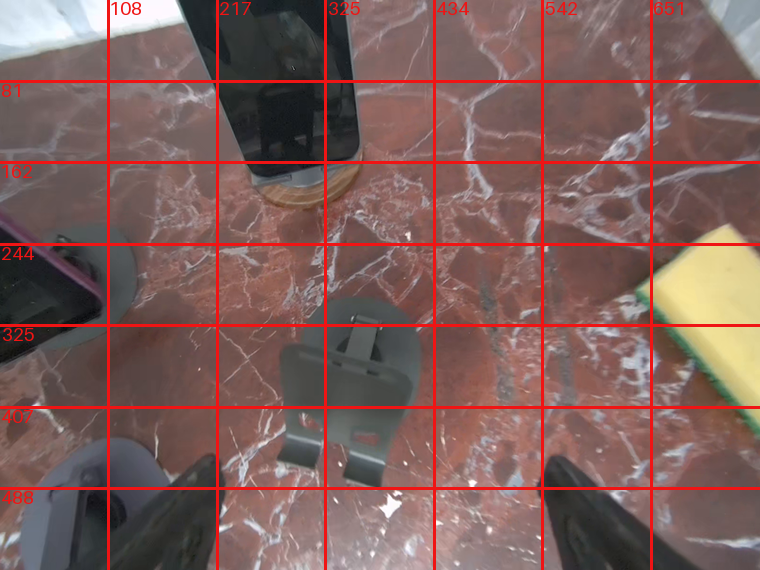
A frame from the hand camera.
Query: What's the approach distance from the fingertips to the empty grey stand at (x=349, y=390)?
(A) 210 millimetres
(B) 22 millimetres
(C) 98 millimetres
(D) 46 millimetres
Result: D
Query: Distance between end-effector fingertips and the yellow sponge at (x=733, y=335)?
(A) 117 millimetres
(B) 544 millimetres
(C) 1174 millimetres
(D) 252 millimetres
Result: D
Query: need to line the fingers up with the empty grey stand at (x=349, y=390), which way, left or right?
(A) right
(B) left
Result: B
